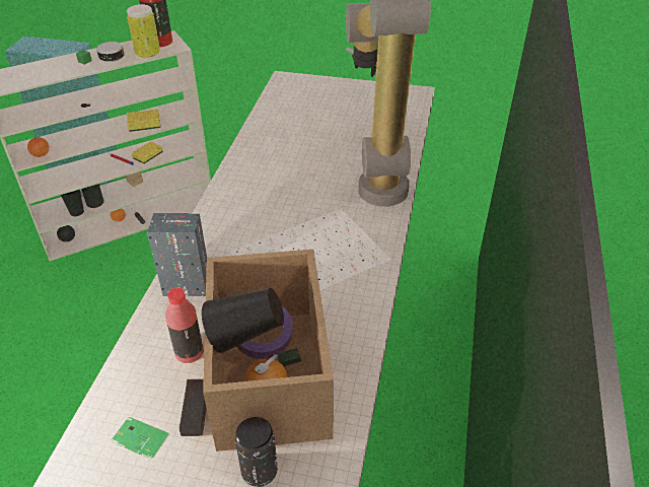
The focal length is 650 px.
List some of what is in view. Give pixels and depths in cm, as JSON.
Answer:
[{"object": "box", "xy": [178, 252], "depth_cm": 128.3}, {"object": "cup", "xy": [240, 318], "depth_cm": 104.7}, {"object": "jar", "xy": [257, 451], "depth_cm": 98.4}, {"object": "card", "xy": [140, 437], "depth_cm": 112.2}]

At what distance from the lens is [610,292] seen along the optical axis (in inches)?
91.32

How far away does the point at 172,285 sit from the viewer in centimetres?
134.6

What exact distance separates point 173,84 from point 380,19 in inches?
49.71

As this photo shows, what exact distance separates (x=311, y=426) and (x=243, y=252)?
505mm

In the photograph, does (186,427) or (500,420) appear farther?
(500,420)

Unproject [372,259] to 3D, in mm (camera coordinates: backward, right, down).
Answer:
(-1450, 107, 35)

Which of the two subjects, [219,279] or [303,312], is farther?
[303,312]

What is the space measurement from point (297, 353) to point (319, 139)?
76.0 centimetres

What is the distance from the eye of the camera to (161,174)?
2617 millimetres

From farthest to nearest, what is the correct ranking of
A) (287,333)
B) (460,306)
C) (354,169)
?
(460,306) > (354,169) > (287,333)

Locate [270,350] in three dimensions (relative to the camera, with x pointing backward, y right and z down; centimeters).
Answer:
(-114.0, -9.5, 18.7)

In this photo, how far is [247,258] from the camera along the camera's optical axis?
1.208 metres

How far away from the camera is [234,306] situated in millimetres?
1054

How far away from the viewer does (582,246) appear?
787mm

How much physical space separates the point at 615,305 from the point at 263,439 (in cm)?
169.9

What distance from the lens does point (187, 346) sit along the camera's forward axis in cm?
120.7

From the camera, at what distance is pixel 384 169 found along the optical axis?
152.8 centimetres
